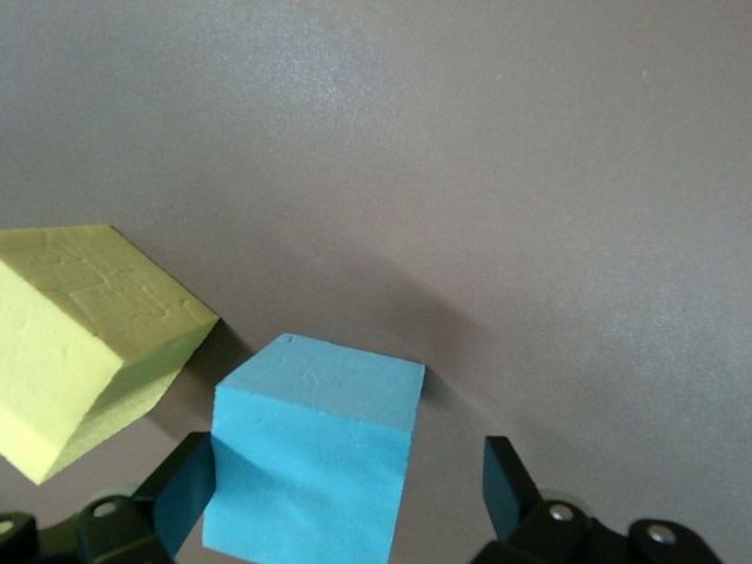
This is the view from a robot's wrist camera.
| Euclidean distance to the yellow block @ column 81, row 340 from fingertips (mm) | 97 |
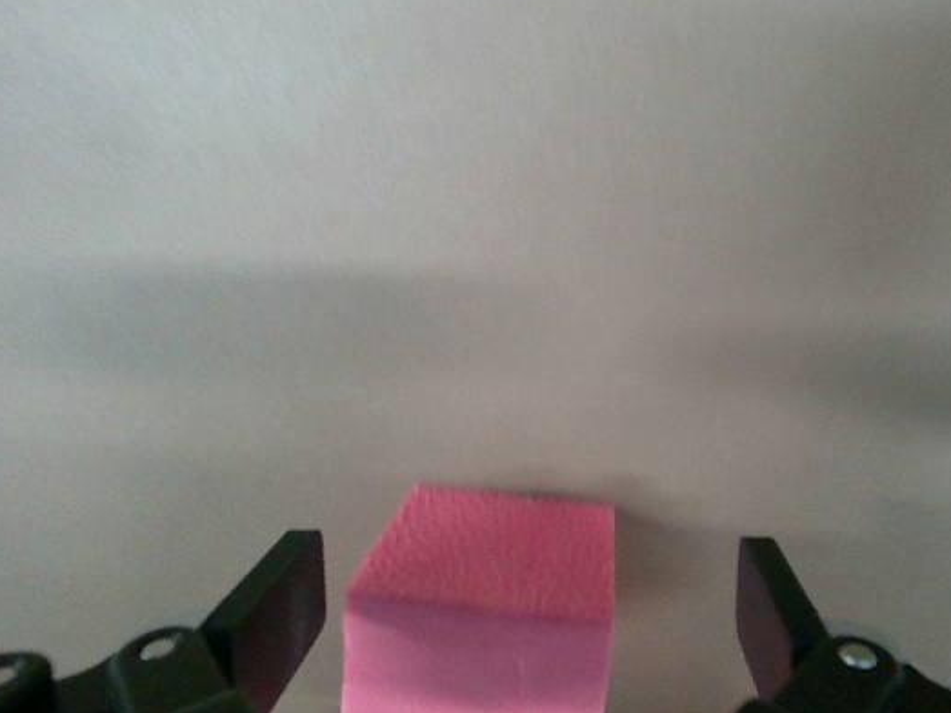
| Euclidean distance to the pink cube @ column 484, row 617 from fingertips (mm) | 17 |
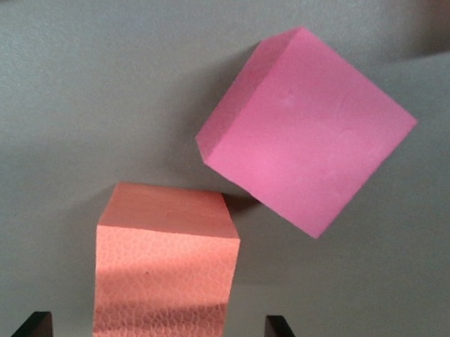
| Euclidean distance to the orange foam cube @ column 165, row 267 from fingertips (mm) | 35 |
